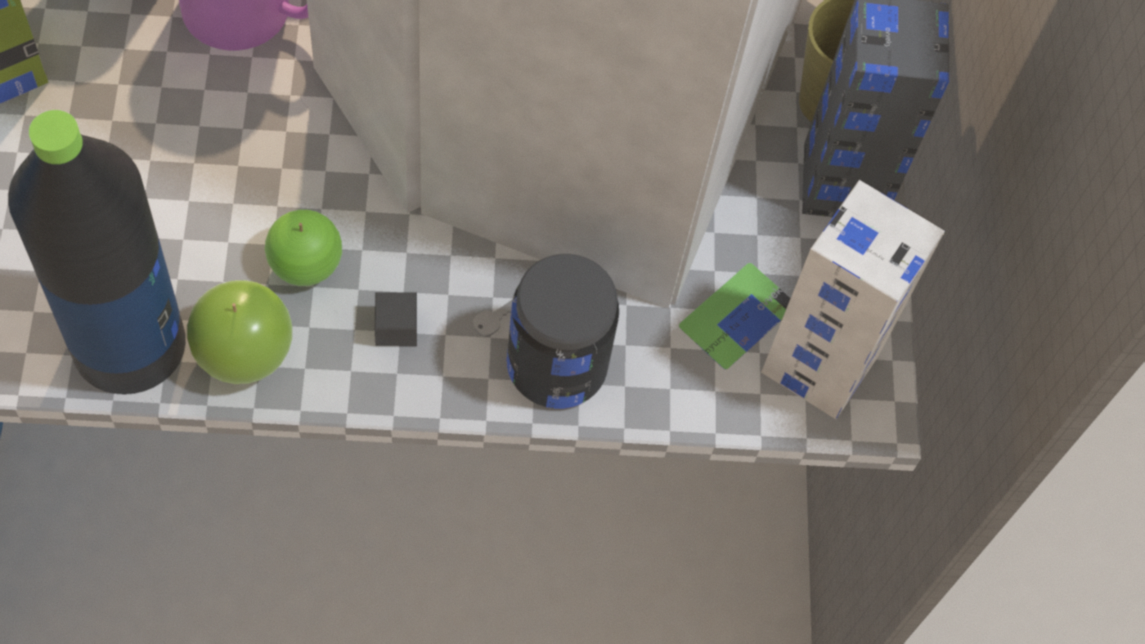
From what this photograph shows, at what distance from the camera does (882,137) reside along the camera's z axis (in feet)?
4.524

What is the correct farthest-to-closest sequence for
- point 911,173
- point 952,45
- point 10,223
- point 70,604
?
point 70,604, point 911,173, point 952,45, point 10,223

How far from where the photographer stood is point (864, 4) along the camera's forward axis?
132.9 cm

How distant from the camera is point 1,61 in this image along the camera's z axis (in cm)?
144.1

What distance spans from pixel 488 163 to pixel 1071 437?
0.481 metres

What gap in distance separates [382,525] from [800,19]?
944 mm

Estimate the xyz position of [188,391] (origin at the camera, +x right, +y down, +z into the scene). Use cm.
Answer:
(-29.6, 5.4, 138.5)

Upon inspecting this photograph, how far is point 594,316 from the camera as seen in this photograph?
1304 mm

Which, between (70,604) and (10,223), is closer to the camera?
(10,223)

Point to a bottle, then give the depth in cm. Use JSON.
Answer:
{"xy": [97, 257], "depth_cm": 118.5}

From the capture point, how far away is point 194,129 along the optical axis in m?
1.488

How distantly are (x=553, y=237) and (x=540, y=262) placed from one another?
0.099 metres

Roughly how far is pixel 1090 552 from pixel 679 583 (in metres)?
0.531

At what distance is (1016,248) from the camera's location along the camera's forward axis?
4.765 feet

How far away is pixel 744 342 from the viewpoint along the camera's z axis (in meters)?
1.436

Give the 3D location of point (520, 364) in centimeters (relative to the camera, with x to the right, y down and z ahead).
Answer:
(-3.9, 3.2, 135.6)

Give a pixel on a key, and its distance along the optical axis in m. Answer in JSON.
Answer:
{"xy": [491, 319], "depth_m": 1.426}

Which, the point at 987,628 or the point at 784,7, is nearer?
the point at 784,7

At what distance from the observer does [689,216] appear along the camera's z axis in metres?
1.312
